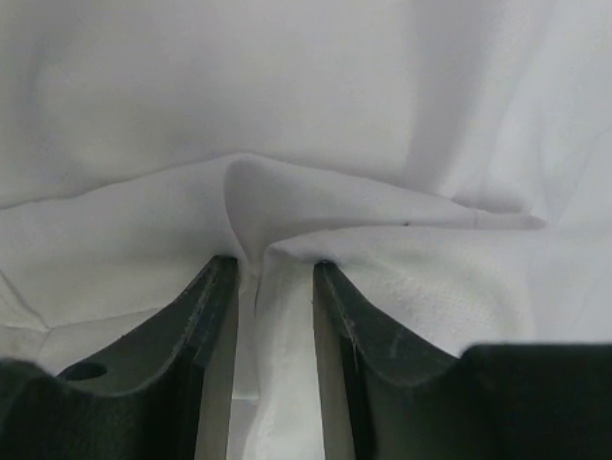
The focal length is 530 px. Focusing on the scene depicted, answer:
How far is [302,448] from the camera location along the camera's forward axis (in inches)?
6.83

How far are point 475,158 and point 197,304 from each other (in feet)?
0.30

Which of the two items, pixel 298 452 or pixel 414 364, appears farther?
pixel 298 452

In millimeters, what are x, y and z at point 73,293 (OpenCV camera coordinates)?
(-63, 17, 142)

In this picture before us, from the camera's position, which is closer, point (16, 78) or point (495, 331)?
point (16, 78)

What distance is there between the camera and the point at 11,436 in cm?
3.2

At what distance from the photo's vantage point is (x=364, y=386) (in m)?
0.06

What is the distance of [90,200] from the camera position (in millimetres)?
134

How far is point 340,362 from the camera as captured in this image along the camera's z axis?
8.5cm

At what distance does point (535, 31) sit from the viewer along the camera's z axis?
0.15m

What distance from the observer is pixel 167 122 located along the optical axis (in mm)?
133

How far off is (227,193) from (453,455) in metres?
0.10

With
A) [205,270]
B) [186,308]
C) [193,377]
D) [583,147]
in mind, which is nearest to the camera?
[193,377]

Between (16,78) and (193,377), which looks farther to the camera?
(16,78)

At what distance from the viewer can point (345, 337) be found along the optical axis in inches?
3.52

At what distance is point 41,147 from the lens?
129 millimetres

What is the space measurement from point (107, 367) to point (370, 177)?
96 mm

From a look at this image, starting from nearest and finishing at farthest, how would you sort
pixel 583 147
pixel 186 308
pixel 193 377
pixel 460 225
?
pixel 193 377 → pixel 186 308 → pixel 460 225 → pixel 583 147

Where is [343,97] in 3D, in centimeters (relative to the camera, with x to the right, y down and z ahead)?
(1.0, -3.6, 14.3)

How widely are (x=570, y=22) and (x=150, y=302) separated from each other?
0.473 feet

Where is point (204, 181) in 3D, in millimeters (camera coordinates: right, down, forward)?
(-26, -13, 136)

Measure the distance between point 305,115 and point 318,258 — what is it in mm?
40
